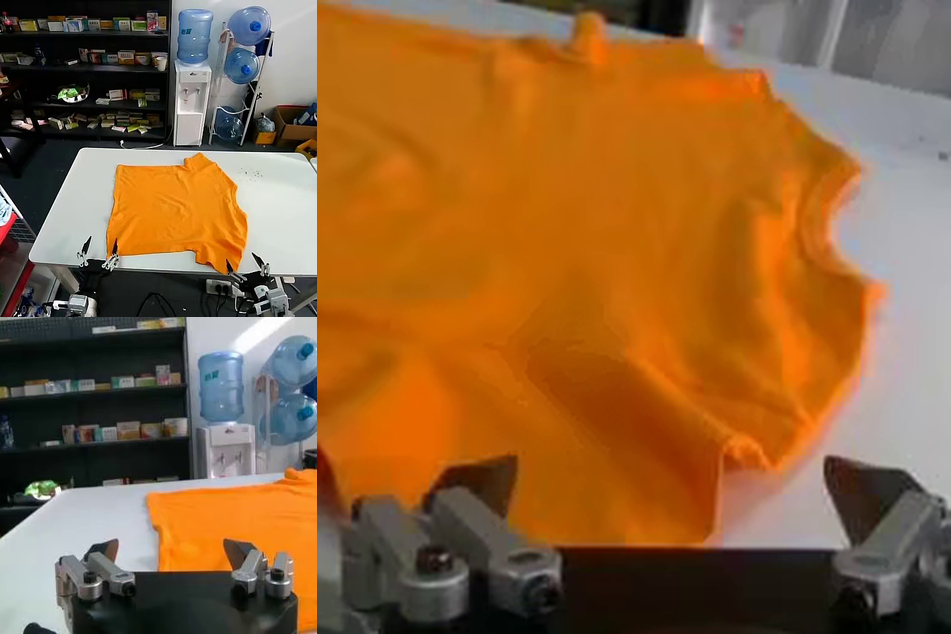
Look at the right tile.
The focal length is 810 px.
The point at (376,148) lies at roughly 443 mm from the camera.
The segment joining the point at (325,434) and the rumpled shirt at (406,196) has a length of 177 mm.
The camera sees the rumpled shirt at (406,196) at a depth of 403 mm.
